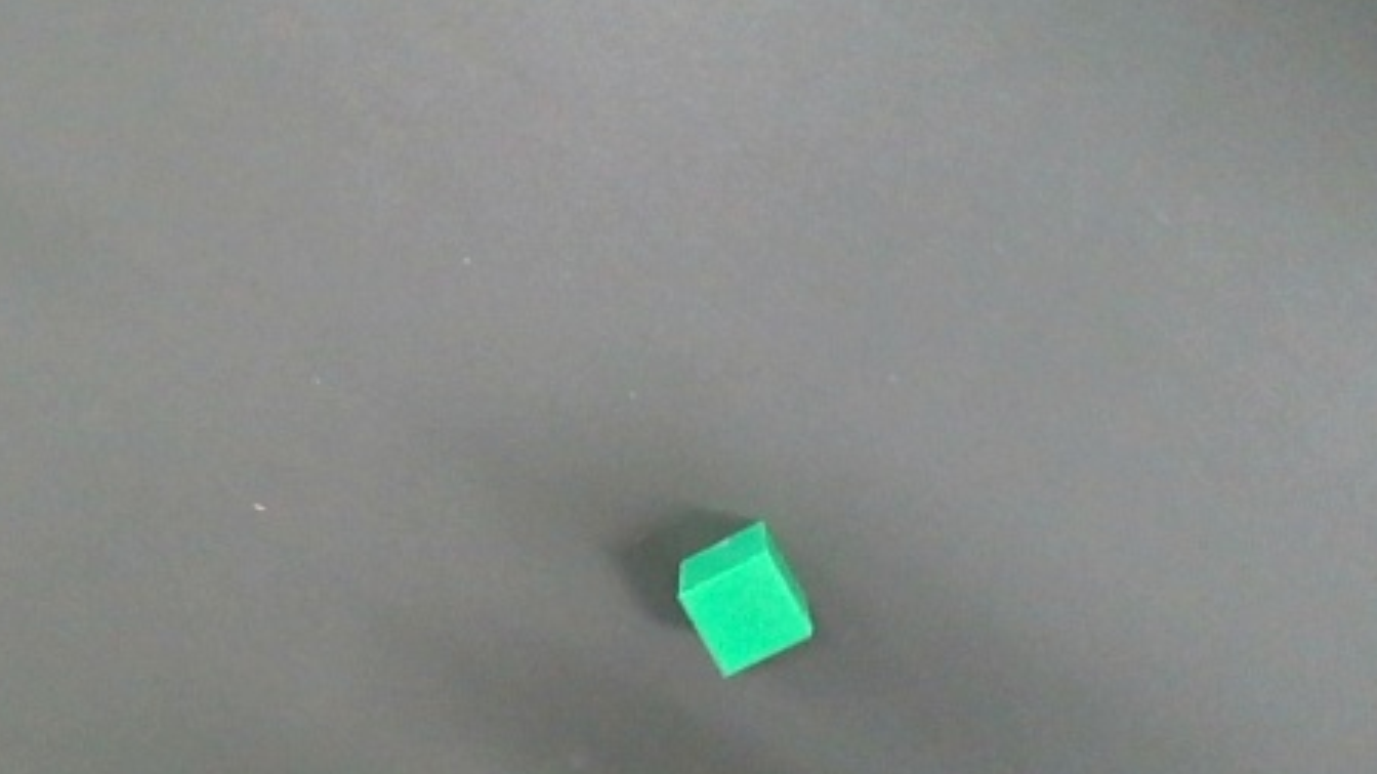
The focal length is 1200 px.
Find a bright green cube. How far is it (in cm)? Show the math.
Position in the image: (745, 600)
Endpoints: (693, 625), (792, 575)
Apparent size = √((792 − 693)² + (625 − 575)²) = 111 px
True size ≈ 3.9 cm
Distance from the camera = focal length × true size / apparent size = 1200 × 3.9 / 111 = 42.2 cm
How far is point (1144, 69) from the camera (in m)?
0.391
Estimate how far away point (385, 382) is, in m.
0.445
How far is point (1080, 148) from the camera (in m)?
0.400
